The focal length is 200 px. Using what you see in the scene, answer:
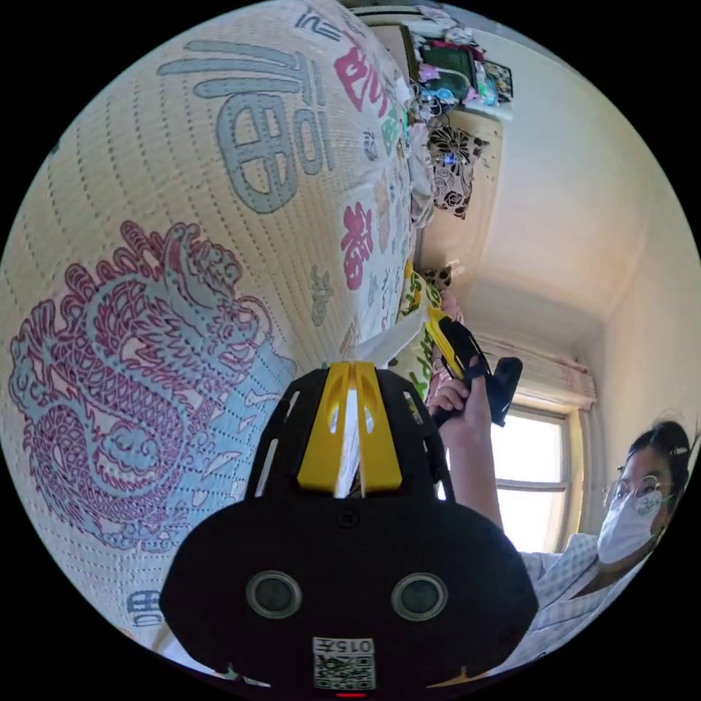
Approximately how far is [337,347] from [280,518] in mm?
235

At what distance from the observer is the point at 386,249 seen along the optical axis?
466 mm

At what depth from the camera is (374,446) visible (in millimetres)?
73

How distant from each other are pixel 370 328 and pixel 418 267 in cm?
162.5

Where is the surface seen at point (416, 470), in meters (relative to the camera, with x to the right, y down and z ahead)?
(0.022, 0.039, 0.063)

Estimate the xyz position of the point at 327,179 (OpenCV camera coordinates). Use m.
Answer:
(-0.027, -0.177, 0.156)

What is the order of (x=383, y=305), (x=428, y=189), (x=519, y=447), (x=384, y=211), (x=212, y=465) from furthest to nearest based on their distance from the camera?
(x=519, y=447) → (x=428, y=189) → (x=383, y=305) → (x=384, y=211) → (x=212, y=465)

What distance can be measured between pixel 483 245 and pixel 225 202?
1.994 meters

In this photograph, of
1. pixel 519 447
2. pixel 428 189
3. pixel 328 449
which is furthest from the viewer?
pixel 519 447

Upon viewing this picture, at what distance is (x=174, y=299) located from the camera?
0.067 m

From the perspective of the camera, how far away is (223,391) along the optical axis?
10.4cm

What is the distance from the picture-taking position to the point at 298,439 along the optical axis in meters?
0.074

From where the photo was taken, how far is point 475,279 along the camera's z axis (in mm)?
1680

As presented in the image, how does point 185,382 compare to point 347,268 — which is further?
point 347,268

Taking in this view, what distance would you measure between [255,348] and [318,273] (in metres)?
0.101

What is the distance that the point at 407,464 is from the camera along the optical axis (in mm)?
66

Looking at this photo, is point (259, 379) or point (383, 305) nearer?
point (259, 379)

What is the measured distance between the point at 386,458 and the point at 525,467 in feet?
7.461

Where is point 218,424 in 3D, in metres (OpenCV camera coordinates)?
(-0.081, 0.039, 0.102)

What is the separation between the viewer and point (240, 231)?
0.092m

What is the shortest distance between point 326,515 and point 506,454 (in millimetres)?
2180

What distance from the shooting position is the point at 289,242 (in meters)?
0.136

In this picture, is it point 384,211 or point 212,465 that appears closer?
point 212,465
